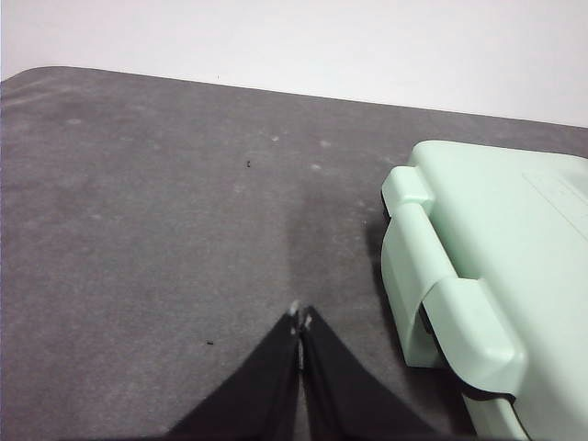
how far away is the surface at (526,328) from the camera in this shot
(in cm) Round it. Close to 18 centimetres.
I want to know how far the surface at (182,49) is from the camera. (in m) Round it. I'd say 0.64 metres.
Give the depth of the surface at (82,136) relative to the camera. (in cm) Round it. Roughly 45 centimetres.
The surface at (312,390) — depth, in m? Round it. Estimated at 0.10 metres.
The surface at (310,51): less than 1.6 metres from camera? yep
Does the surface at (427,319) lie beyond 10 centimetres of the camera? yep
